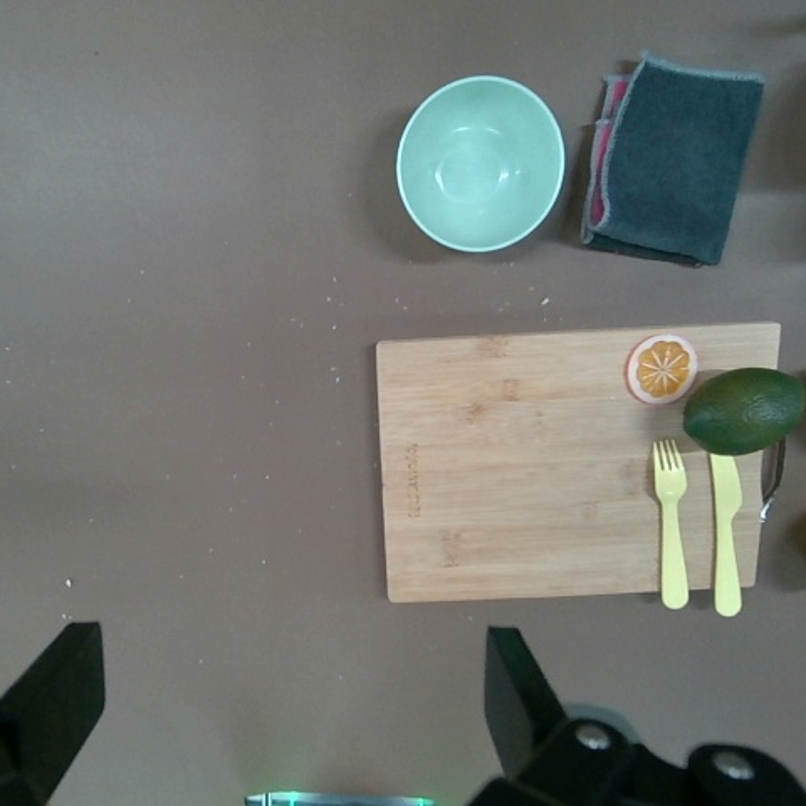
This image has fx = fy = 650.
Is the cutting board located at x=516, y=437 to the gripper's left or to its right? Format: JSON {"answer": "right"}
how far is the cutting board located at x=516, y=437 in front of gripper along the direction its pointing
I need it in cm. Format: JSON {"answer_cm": 38.5}
